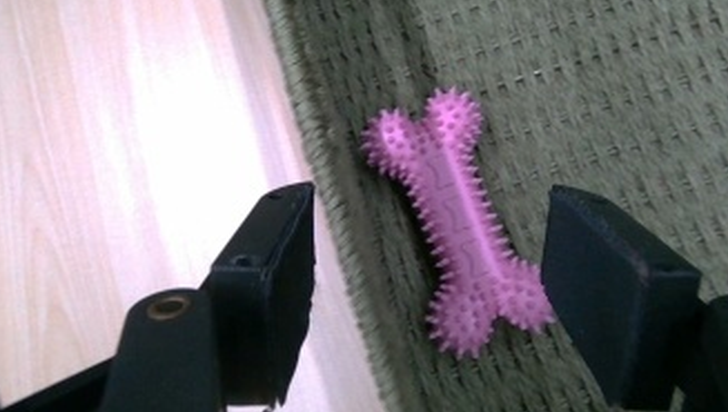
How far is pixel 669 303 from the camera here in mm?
68

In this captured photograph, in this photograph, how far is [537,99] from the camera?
243 mm

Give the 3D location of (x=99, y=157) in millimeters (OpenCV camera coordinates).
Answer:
(-149, -28, 277)

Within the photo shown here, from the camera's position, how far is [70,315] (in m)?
0.266

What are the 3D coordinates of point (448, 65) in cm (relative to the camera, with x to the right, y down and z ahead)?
(4.5, -7.4, 25.1)

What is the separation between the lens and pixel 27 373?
0.265m

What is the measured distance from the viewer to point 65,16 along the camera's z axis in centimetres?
29.3

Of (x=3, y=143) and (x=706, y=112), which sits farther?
(x=3, y=143)

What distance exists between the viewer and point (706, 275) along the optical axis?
0.223 metres

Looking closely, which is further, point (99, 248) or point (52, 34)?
point (52, 34)

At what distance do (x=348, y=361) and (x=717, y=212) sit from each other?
19.4 centimetres

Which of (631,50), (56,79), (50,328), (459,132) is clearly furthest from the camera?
(56,79)

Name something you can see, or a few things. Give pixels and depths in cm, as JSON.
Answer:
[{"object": "pink bone toy", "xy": [461, 219], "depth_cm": 21.1}]

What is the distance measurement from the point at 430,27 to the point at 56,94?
22.1 cm

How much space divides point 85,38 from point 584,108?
0.287m

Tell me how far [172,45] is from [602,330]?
0.906 feet

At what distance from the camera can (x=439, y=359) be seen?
23.1 cm

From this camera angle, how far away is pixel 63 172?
0.279 metres
